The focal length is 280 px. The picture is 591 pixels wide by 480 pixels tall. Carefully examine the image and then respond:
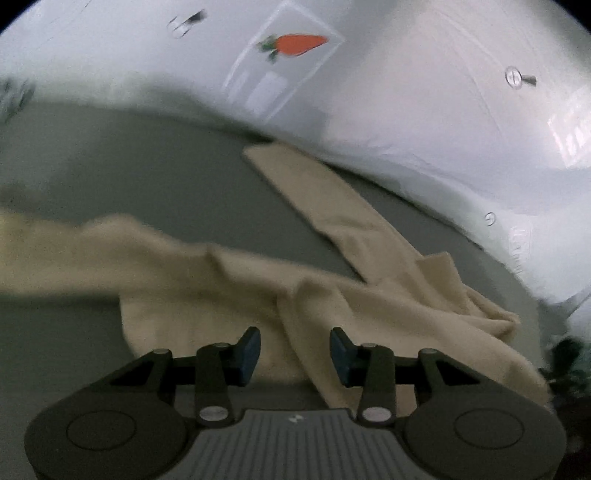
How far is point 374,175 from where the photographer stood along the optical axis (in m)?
0.371

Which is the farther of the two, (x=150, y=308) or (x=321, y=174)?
(x=321, y=174)

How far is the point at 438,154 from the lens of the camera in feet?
1.032

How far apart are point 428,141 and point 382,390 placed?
0.341 m

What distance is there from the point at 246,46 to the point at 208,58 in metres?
0.051

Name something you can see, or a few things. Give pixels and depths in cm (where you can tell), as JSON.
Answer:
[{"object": "grey table", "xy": [110, 165], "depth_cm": 24.6}, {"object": "cream long-sleeved garment", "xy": [229, 280]}]

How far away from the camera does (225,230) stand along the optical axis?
0.257 metres

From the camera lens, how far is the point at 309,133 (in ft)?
1.083

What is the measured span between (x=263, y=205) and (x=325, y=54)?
0.187 meters

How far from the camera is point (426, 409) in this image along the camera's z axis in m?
0.057

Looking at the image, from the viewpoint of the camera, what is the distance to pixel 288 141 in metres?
0.347

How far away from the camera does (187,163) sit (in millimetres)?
285

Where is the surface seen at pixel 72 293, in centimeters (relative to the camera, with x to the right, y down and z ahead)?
(-18.0, 2.1, 17.1)

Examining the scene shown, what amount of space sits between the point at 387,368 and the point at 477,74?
335mm

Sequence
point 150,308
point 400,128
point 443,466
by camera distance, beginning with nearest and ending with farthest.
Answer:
1. point 443,466
2. point 150,308
3. point 400,128

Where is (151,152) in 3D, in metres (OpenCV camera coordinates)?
(-0.169, -0.137, 0.275)

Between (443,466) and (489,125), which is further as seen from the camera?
(489,125)

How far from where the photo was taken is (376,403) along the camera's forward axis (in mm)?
64
